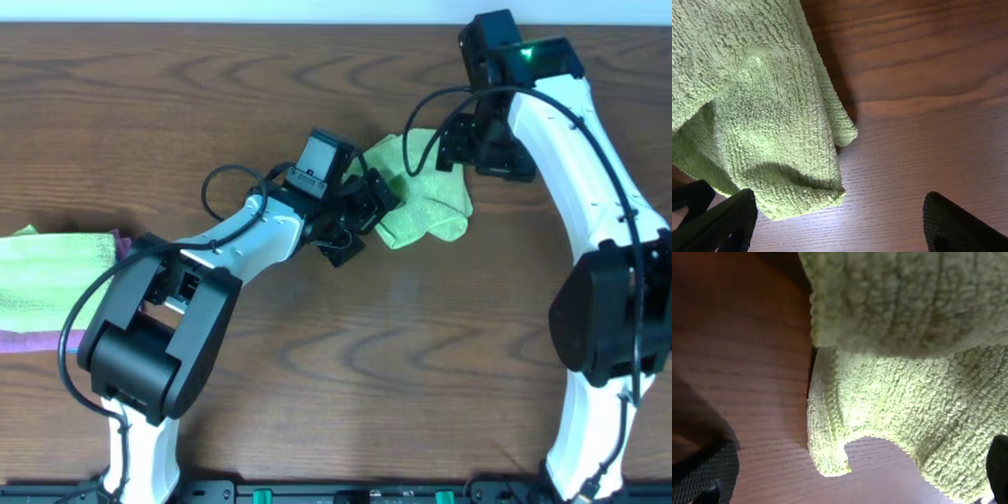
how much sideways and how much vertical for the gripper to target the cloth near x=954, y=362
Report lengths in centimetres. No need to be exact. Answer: 4 to the right; 2 up
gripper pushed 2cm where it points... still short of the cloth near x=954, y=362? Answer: Yes.
